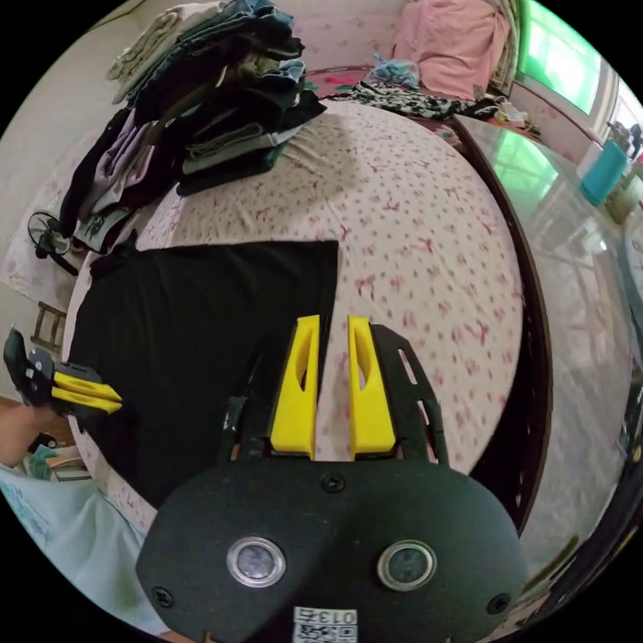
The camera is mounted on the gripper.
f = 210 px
[request] What's the distance from my viewpoint to the surface at (432,164)? (in inches) Number only.
[reply] 11
[request] What's the distance from my viewpoint to the surface at (447,338)? (in inches) Number only.
[reply] 8
[request] What's the distance from my viewpoint to the surface at (235,247)? (in inches) Number only.
[reply] 12
[request] What's the distance from my viewpoint to the surface at (438,238)? (in inches) Number only.
[reply] 9
